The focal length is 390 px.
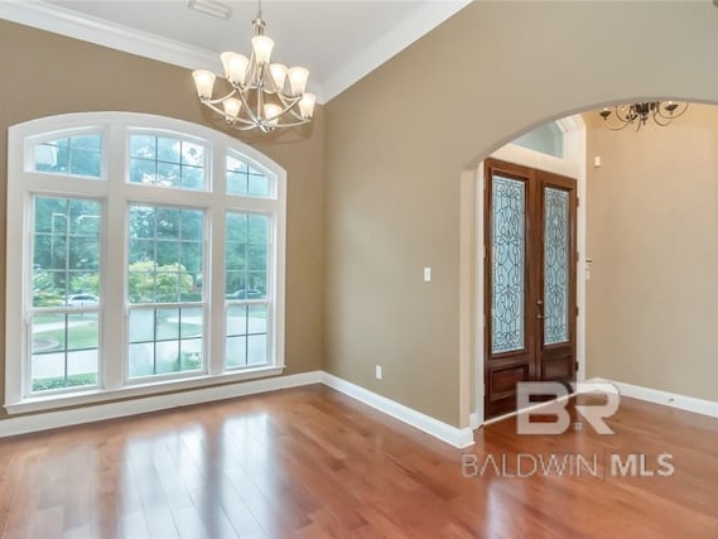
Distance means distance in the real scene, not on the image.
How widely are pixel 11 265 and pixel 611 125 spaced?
6364 millimetres

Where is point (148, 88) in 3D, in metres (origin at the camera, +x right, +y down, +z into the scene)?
(-2.13, -1.82, 3.90)

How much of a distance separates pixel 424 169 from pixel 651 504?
2848 mm

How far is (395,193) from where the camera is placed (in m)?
3.87

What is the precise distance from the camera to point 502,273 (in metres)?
3.90

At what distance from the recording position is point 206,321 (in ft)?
14.0

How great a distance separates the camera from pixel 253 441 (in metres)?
3.23

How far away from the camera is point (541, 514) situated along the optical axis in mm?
2313

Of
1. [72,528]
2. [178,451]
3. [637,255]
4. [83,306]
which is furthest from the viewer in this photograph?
[637,255]

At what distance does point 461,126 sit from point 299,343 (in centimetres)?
310

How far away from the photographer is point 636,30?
2.19 meters

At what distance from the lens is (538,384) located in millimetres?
4218

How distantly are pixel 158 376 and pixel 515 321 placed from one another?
371cm

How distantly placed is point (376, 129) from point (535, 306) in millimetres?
2508

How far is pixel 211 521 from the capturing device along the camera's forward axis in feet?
7.22

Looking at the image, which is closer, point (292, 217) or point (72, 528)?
point (72, 528)

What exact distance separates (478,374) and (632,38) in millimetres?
2667

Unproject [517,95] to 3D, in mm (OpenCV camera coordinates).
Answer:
(1128, -1238, 2800)

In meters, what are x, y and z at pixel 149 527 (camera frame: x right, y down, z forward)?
(-1.16, 1.43, 2.14)

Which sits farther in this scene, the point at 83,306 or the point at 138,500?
the point at 83,306

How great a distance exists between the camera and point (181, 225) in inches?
163

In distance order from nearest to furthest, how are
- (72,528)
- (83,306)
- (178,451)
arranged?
(72,528), (178,451), (83,306)
